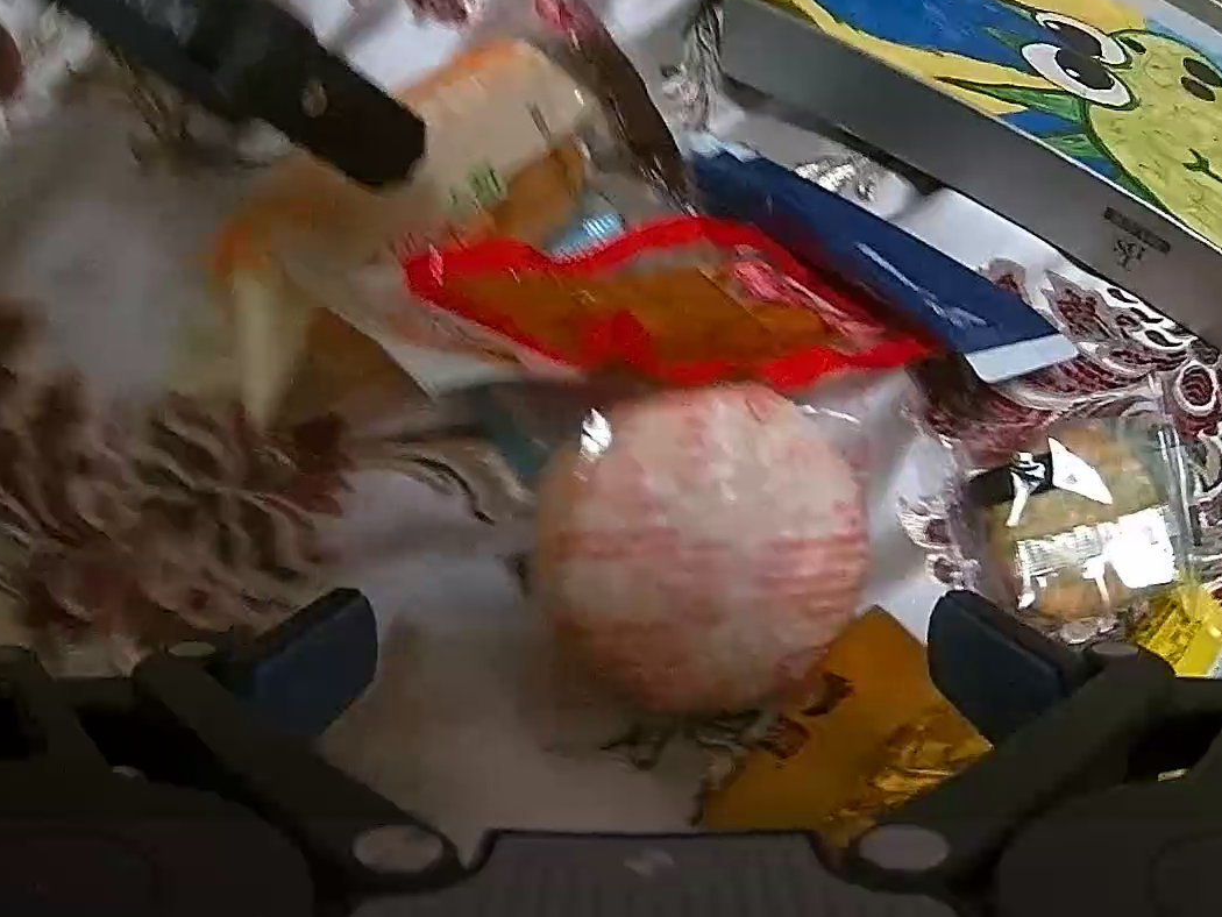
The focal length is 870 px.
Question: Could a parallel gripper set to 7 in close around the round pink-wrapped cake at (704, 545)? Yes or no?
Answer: Yes.

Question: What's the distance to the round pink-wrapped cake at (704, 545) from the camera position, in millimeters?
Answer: 179 mm.

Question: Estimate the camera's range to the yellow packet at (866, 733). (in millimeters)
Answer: 167 mm.

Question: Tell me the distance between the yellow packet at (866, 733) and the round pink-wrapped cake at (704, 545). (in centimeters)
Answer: 5.3 cm.

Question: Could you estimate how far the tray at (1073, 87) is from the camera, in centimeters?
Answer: 33.1 cm.

